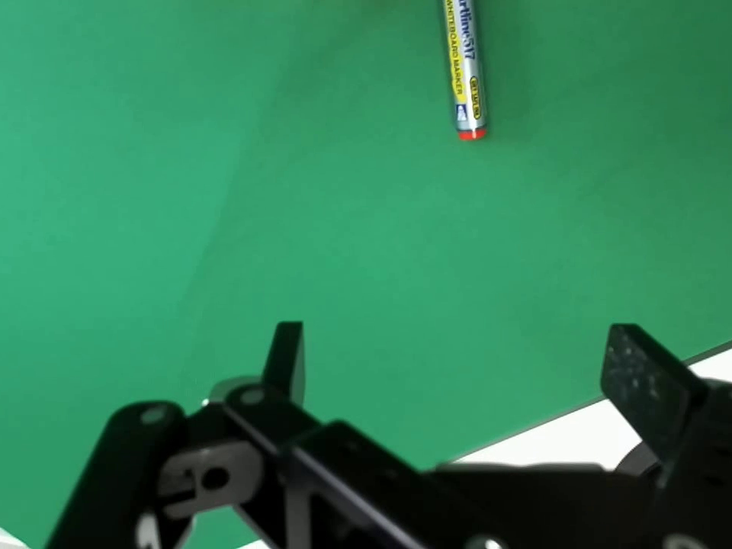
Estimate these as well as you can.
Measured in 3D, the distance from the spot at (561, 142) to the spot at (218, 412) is 0.321 meters.
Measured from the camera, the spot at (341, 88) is 0.355 meters away.
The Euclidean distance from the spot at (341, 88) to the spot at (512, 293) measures 0.196 meters.
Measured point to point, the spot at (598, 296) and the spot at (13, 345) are 0.475 meters apart.
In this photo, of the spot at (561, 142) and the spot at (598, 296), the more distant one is the spot at (598, 296).
